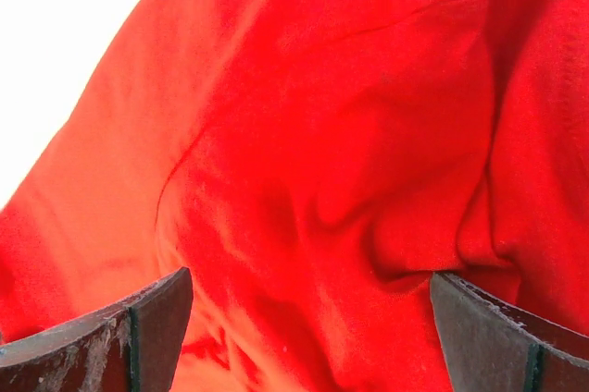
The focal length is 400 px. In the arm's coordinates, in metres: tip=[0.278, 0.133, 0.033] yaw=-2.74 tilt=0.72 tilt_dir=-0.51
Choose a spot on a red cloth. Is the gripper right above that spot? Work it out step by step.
Red cloth: at (318, 149)
Where the gripper would land: (327, 266)
Gap right in the image ≈ -0.006 m
Gap up in the image ≈ 0.046 m
Image right, in the arm's axes = (cos(yaw), sin(yaw)) = (cos(-2.74), sin(-2.74)) = (-0.920, -0.391)
Image up, in the arm's axes = (-sin(yaw), cos(yaw)) = (0.391, -0.920)
Move = gap right × image right + gap up × image up = -0.006 × (-0.920, -0.391) + 0.046 × (0.391, -0.920) = (0.024, -0.040) m
Target = tip + move = (0.278, 0.133) + (0.024, -0.040) = (0.302, 0.093) m
Length of the move = √(0.024² + (-0.040)²) = 0.047 m
Lined up (within 0.02 m)? 0.047 ≥ 0.02, so no
